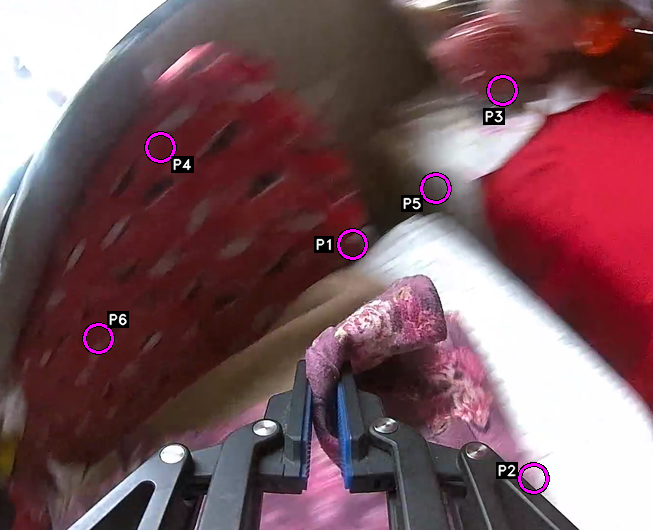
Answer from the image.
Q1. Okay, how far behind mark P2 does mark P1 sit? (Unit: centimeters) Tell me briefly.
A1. Close to 31.4 centimetres.

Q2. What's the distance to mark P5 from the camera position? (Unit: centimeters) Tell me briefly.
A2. I'd estimate 41.3 centimetres.

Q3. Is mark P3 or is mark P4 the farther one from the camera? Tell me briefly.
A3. Looks like mark P3.

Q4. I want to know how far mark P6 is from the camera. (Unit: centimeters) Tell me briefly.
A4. Looks like 37.0 centimetres.

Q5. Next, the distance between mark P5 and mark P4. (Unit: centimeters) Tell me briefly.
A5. That's roughly 36.7 centimetres.

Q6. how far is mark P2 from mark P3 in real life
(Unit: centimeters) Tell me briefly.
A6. approx 49.3 centimetres

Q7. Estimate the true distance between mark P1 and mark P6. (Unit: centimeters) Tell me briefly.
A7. approx 42.7 centimetres

